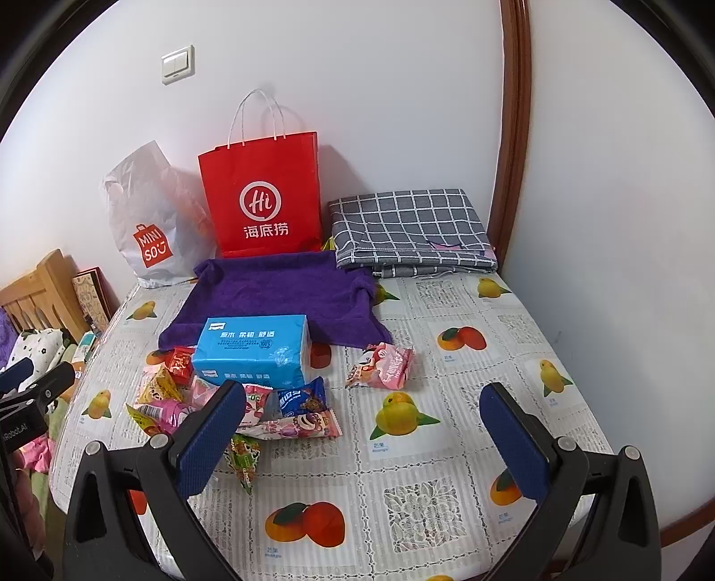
Question: What's the range from the camera to the blue tissue pack at pixel <252, 351>?
Answer: 0.321 m

Question: Give me the depth of the red paper bag at pixel <264, 196>.
Answer: 0.475 m

Question: Less than 0.8 m from the camera: is that where the spot at <185, 326> is? (yes/no)
Answer: Yes

Question: What's the camera depth reading for the spot at <584, 179>?
Answer: 0.368 m

Question: distance camera the spot at <492, 365>
Answer: 0.373 m

Question: Taking the spot at <345, 527> as the reference, how far behind it is the spot at <367, 295> in depth?
Answer: 0.240 m

Question: In three-dimensional space, how far apart are the blue tissue pack at pixel <252, 351> and the red paper bag at pixel <264, 196>?
Answer: 0.310 m

